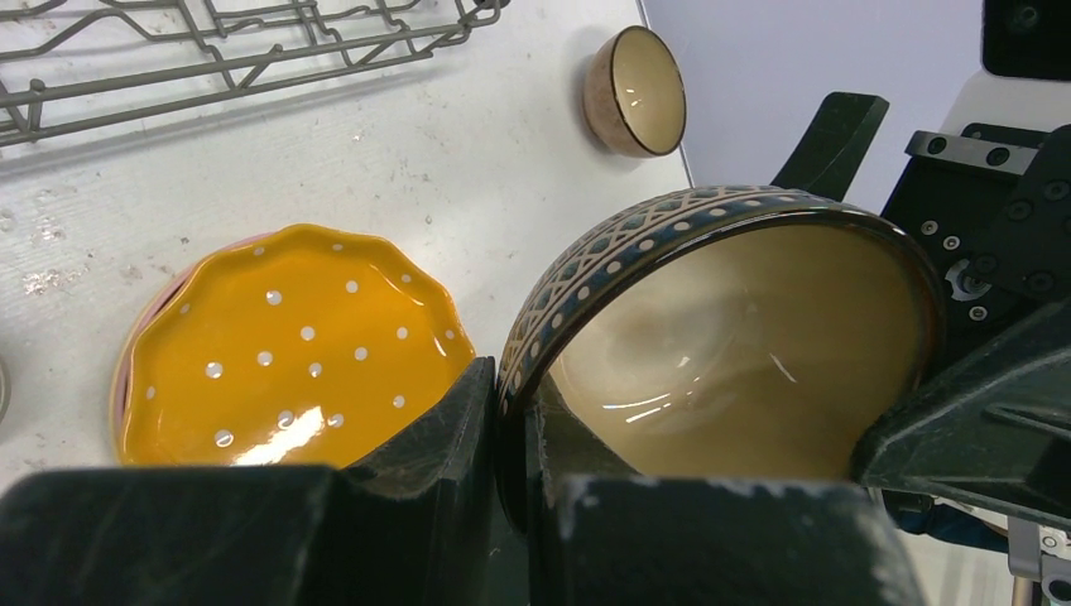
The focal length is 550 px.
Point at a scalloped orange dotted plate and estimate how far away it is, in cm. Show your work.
Location: (302, 350)
Edges: (134, 343), (472, 347)
Span in pixels = sqrt((472 - 134)**2 + (347 - 343)**2) = 338 px
True span ~ 18.8 cm
Depth = focal length * true span / span in pixels = 550 * 18.8 / 338 = 30.6 cm
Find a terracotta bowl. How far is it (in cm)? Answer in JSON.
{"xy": [726, 331], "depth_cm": 16.5}
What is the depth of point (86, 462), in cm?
28.4
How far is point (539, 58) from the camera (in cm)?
53.5
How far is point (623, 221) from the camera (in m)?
0.12
